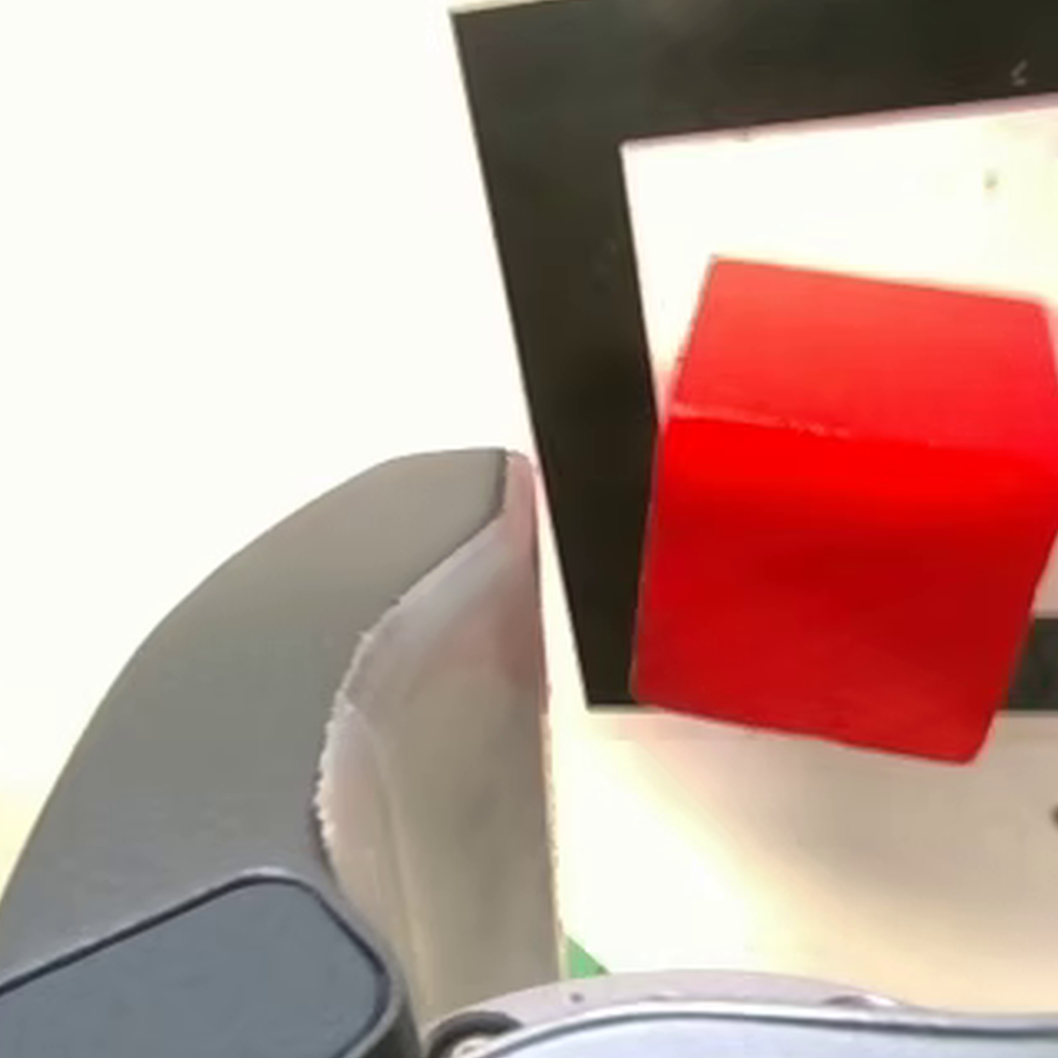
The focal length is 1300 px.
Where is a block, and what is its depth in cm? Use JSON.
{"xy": [867, 451], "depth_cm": 12.6}
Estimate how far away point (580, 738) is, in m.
0.213
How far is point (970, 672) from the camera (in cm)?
13.8
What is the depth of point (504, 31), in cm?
15.0
